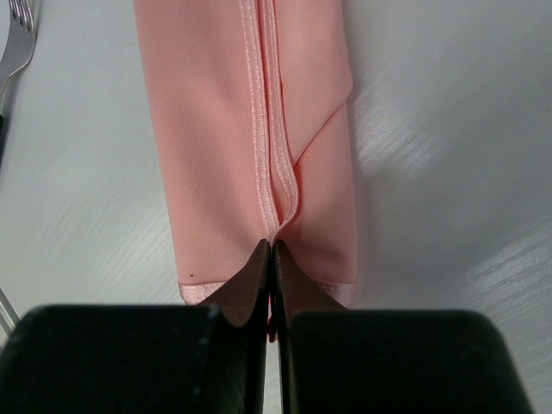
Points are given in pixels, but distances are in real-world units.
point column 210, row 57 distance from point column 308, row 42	0.042 m
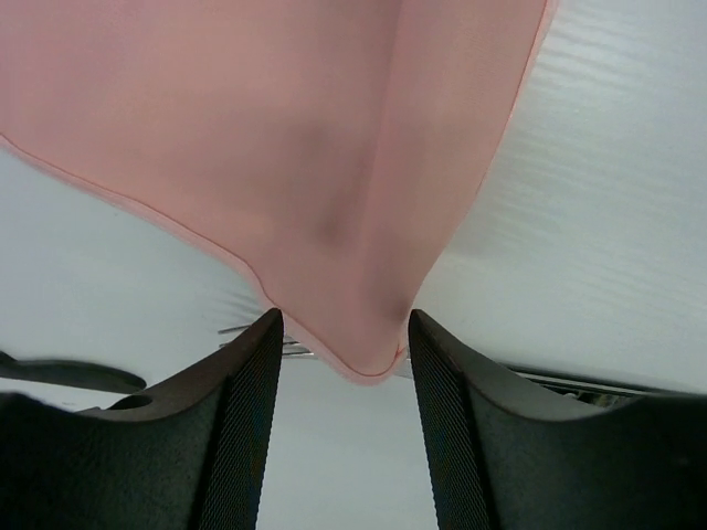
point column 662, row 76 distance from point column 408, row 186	0.086 m
